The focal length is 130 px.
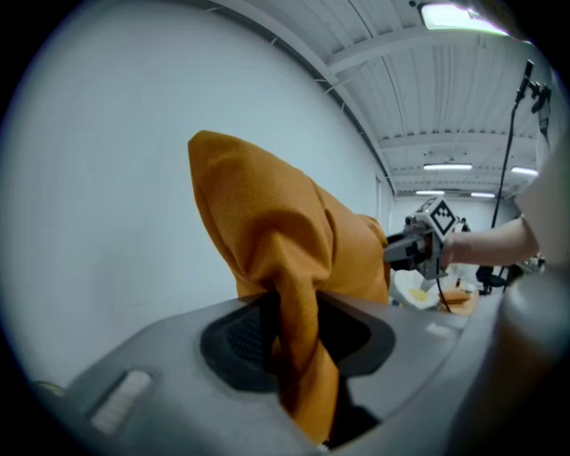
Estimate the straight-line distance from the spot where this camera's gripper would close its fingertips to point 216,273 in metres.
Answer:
0.738

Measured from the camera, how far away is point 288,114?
94.7 cm

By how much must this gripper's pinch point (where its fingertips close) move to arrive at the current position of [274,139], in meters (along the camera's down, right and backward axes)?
(-0.705, -0.118, -0.776)

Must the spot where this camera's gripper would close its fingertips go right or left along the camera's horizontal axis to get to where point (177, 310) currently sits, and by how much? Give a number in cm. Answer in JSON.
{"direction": "left", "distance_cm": 59.7}

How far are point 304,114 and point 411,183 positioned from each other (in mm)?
6820

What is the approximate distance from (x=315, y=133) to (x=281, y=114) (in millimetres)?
471

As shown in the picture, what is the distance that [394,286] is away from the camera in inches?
79.01

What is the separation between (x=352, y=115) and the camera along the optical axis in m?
1.842

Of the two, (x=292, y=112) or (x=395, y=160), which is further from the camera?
(x=395, y=160)

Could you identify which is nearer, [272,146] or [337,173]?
[272,146]

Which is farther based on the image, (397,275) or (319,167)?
(397,275)

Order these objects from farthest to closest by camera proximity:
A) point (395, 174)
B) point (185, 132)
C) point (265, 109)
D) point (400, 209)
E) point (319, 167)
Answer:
point (400, 209) → point (395, 174) → point (319, 167) → point (265, 109) → point (185, 132)

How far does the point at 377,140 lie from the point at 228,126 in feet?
10.535

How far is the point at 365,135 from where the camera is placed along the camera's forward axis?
230.5 cm

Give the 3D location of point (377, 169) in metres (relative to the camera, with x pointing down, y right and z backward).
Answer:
(-1.689, 2.551, -3.344)

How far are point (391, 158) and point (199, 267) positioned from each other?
196.17 inches

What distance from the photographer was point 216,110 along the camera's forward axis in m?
0.578

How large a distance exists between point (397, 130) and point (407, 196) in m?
5.334

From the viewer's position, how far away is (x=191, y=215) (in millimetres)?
575

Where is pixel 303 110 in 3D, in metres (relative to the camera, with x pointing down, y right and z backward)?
(-1.145, 0.133, -1.072)

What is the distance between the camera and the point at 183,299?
1.789 feet

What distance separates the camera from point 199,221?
0.607m

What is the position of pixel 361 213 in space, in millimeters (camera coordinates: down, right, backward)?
(-259, 1312, -2294)

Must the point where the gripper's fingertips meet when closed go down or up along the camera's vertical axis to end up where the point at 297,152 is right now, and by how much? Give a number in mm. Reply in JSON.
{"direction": "up", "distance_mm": 694}

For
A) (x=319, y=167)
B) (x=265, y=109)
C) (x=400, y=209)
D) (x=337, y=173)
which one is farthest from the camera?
(x=400, y=209)

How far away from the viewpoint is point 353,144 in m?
1.951

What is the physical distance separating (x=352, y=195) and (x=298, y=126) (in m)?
1.338
